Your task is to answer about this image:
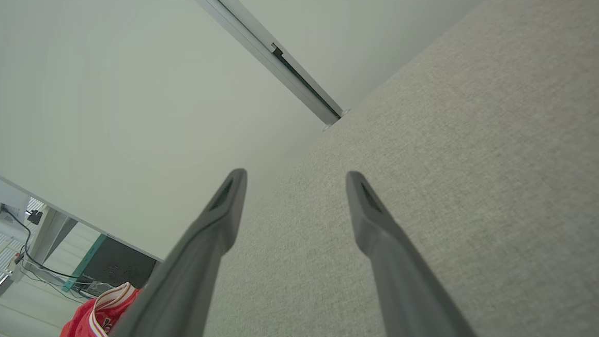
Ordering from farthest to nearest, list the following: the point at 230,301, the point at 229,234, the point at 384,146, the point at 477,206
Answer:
the point at 230,301
the point at 384,146
the point at 477,206
the point at 229,234

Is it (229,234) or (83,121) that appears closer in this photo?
(229,234)

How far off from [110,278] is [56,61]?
1.809 metres

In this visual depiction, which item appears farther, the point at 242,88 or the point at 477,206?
the point at 242,88

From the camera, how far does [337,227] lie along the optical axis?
245 mm

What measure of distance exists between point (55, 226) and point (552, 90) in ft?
6.869

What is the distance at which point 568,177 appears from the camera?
137 millimetres

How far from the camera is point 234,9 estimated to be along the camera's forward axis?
1.860 ft

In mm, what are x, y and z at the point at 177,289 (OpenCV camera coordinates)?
(-30, 29, 61)

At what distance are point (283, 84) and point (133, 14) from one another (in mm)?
391

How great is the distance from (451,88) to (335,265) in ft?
0.678

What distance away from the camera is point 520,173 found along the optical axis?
157mm

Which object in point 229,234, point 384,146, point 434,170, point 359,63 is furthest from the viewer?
point 359,63

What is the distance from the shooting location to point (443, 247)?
6.50 inches

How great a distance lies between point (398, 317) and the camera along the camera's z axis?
0.062 m

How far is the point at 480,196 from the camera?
16.6cm

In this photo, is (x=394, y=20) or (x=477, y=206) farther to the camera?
(x=394, y=20)

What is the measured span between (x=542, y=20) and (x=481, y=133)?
0.454 feet

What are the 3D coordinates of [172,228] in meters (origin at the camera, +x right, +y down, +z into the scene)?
(-0.514, 0.241, 1.023)

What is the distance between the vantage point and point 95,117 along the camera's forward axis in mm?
733

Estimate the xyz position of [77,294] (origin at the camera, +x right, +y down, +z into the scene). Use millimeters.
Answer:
(-1597, 906, 1753)

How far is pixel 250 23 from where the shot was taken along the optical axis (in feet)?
1.918

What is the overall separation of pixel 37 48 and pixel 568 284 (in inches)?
40.33
